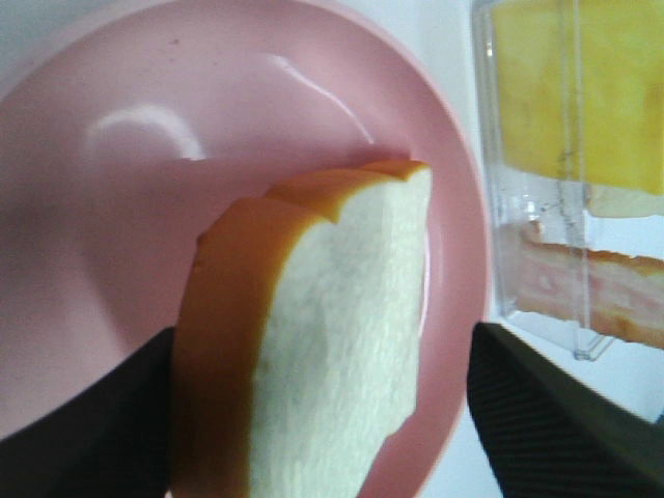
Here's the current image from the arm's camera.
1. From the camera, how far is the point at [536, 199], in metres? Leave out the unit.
0.254
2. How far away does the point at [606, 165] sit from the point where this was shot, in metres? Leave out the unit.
0.219
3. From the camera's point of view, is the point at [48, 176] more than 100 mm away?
Yes
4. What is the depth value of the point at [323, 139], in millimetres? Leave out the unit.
189
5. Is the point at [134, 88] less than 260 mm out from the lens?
Yes
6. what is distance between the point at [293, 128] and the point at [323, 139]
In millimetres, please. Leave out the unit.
14
